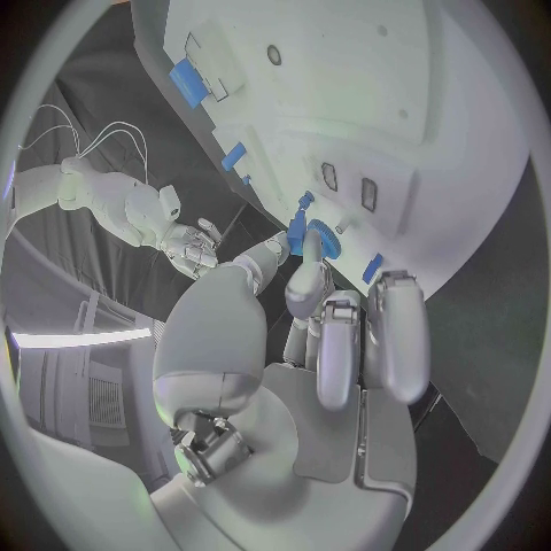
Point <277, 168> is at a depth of 20 cm.
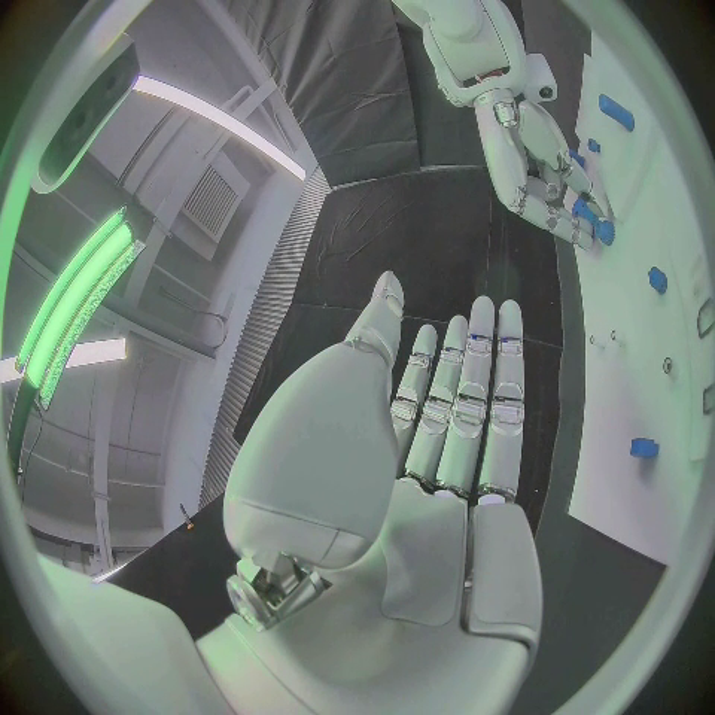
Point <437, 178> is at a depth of 88 cm.
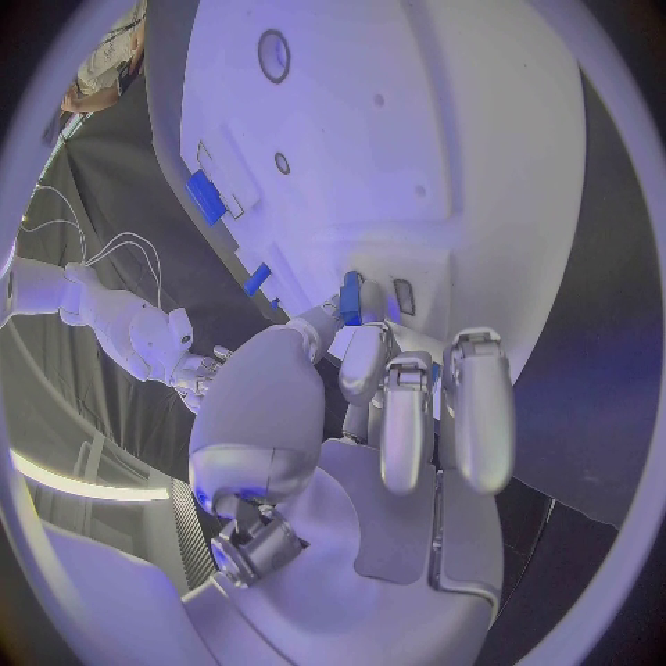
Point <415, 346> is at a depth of 15 cm.
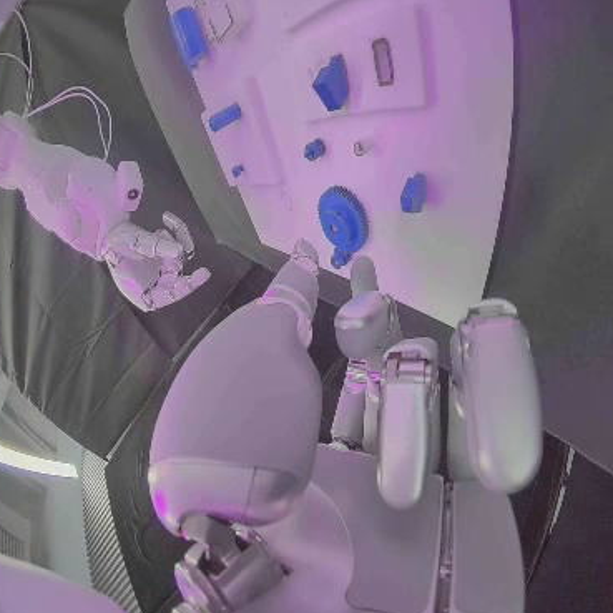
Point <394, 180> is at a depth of 17 cm.
